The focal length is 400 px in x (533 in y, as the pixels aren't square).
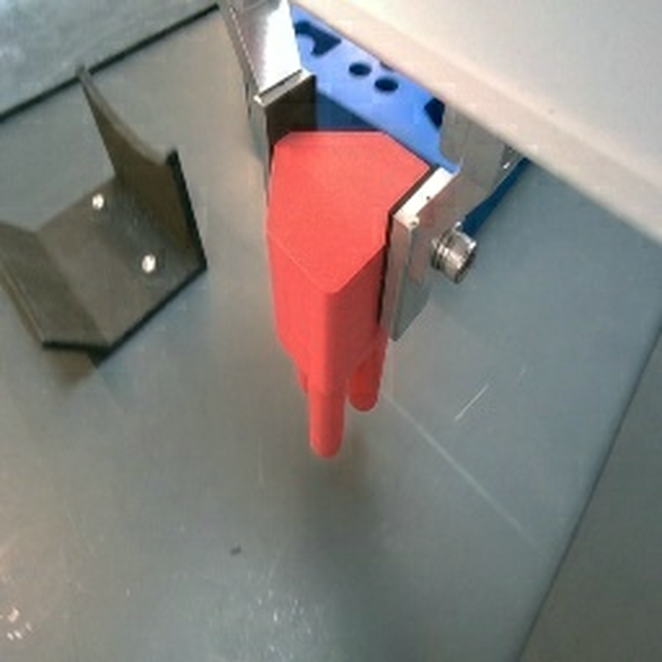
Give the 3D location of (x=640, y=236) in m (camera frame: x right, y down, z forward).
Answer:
(0.233, -0.052, 0.295)

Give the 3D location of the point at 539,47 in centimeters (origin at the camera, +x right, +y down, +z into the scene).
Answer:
(3.3, -3.2, 6.1)

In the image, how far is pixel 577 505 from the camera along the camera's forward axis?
0.208 m

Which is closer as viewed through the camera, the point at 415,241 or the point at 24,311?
the point at 415,241

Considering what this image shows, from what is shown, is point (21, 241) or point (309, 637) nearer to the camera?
point (309, 637)

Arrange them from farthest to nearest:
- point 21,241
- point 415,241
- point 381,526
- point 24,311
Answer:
point 21,241, point 24,311, point 381,526, point 415,241

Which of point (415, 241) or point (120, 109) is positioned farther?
point (120, 109)

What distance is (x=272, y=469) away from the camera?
22.2cm

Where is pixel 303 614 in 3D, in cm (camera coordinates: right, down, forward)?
(-0.9, 10.0, 18.9)

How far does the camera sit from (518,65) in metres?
0.065

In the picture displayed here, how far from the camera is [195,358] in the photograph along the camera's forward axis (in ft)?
0.844

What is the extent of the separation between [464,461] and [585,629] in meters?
0.075

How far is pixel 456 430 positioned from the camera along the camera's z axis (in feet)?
0.752

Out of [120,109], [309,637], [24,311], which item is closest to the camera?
[309,637]

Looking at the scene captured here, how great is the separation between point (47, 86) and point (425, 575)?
0.478 meters

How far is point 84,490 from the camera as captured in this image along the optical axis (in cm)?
21.9

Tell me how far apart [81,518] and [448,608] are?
0.624 ft

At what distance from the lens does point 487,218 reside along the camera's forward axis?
308 millimetres

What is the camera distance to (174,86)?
1.354 feet

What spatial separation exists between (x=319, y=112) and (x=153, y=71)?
0.223 meters

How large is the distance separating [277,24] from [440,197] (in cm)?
7.5

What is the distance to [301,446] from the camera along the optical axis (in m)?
0.228

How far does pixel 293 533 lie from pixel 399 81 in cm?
25.5
